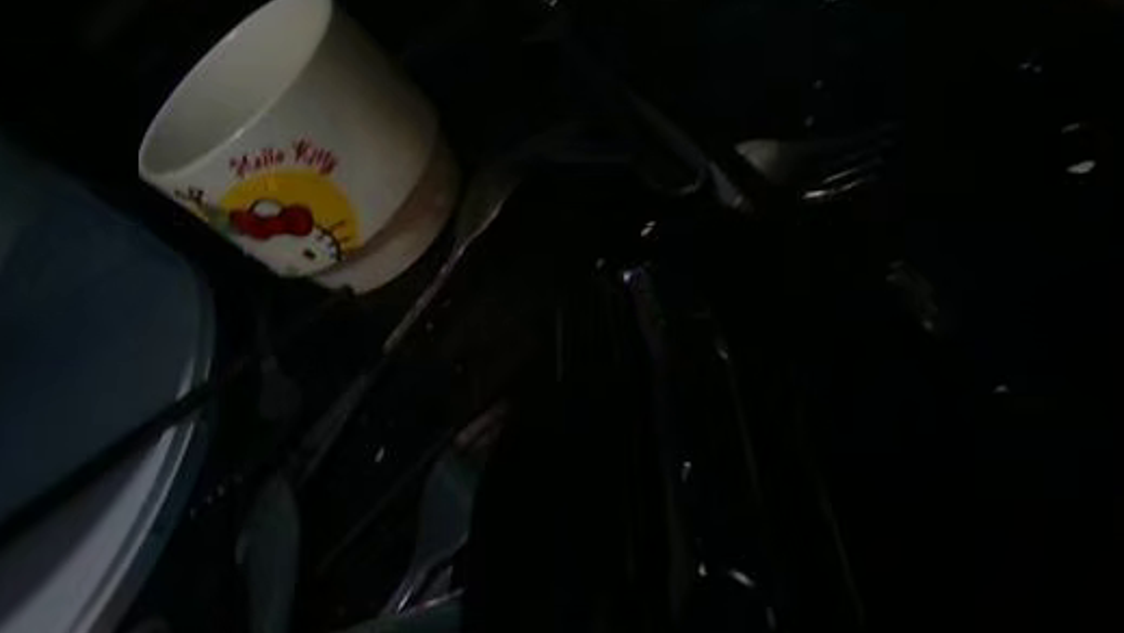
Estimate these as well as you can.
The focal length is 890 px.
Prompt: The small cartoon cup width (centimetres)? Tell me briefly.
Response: Approximately 11.1 cm.

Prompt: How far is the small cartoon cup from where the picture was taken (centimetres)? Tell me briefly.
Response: That's 27.1 cm.

